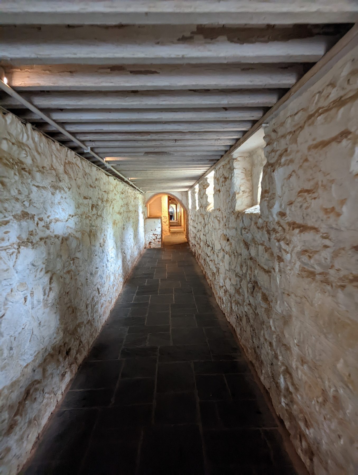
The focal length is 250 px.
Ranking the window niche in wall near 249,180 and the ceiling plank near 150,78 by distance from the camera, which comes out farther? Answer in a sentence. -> The window niche in wall is further away.
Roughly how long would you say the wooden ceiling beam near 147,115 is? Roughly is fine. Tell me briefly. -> Approximately 6 ft.
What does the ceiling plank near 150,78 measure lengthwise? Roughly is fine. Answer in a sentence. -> It's about 6 ft long.
